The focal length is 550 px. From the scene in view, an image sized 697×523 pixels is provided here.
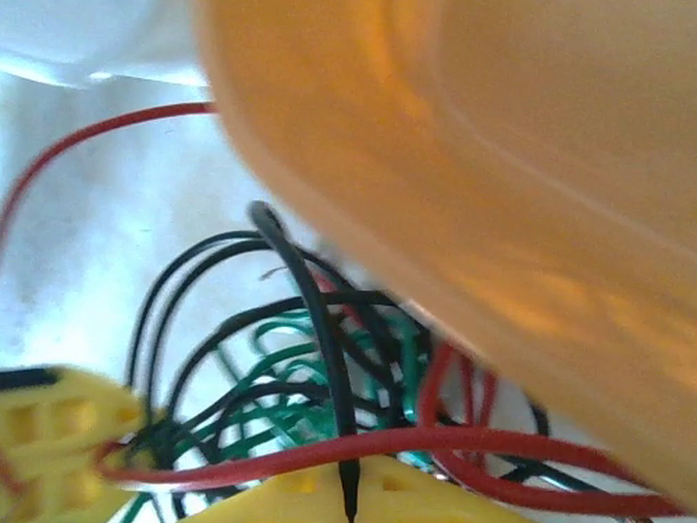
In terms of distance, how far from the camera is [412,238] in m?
0.09

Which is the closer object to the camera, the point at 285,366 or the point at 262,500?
the point at 262,500

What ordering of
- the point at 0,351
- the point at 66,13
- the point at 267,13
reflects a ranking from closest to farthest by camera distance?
1. the point at 267,13
2. the point at 66,13
3. the point at 0,351

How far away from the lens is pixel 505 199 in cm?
12.6

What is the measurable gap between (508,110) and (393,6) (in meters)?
0.04

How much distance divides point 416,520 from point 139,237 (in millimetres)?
202

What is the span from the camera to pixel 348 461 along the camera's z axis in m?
0.09

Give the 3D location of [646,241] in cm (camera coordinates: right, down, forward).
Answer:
(6.2, -0.4, 11.4)

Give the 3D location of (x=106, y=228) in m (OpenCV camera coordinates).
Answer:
(-0.114, -0.015, 0.256)

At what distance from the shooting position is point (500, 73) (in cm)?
13.3

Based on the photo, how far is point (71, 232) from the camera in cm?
27.7

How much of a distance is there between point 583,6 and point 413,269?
0.273 feet

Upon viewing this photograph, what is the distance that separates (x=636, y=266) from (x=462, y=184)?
0.132 ft

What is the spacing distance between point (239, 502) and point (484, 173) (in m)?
0.09

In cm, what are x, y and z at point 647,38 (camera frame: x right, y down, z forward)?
(6.2, -4.6, 11.5)

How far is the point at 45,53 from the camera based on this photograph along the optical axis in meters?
0.18

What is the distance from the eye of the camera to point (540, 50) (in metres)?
0.13

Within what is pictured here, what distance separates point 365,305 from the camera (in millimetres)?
141

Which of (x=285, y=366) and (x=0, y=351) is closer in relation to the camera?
(x=285, y=366)

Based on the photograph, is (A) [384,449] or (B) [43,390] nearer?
(A) [384,449]

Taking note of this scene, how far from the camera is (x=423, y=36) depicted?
0.451ft

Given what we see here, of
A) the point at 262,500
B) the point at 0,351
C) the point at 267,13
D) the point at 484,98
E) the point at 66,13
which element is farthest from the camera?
the point at 0,351

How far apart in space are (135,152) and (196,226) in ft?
0.18
